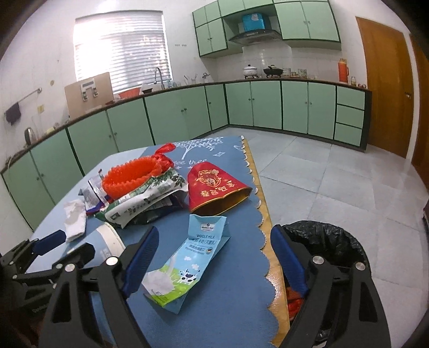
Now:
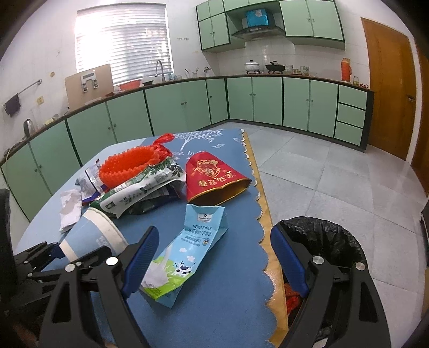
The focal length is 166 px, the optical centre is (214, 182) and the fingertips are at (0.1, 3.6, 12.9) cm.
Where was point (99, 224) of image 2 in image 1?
[104, 236]
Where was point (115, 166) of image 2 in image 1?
[118, 177]
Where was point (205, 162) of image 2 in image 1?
[207, 172]
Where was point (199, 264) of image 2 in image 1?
[203, 272]
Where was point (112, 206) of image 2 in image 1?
[117, 217]
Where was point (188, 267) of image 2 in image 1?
[192, 275]
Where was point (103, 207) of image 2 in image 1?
[108, 218]
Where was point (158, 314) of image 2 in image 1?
[164, 319]
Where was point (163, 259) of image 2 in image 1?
[168, 267]
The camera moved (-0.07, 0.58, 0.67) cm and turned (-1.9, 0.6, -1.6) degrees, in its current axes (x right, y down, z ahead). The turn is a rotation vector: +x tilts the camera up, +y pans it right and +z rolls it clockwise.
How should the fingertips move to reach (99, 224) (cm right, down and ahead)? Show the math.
In image 1: (104, 236)
Lens distortion: too large to triangulate
Estimated depth ~ 15.4 cm
Right of the camera ~ -13.5 cm
Down from the camera ~ 4.9 cm
Offset = (right, down, depth) - fingertips = (-13.5, 4.9, 15.4) - (0.1, 3.6, 12.9) = (-13.6, 1.3, 2.5) cm
Between the fingers? no
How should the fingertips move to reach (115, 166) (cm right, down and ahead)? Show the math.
In image 1: (118, 177)
Lens distortion: too large to triangulate
Estimated depth ~ 26.3 cm
Right of the camera ~ -18.3 cm
Down from the camera ~ -3.0 cm
Offset = (right, down, depth) - fingertips = (-18.3, -3.0, 26.3) - (0.1, 3.6, 12.9) = (-18.4, -6.6, 13.4) cm
Between the fingers? no
